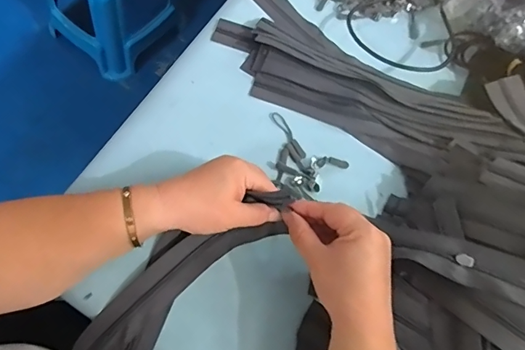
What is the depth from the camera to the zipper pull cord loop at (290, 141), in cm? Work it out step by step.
Opposite edges: (269, 114), (299, 162)
Real size across the line of sight ≈ 6.7 cm
Apparent size = √((299 - 269)² + (162 - 114)²) = 57 px
Focal length ≈ 420 px
Depth = focal length × real size / apparent size = 420 × 6.7 / 57 = 49.4 cm
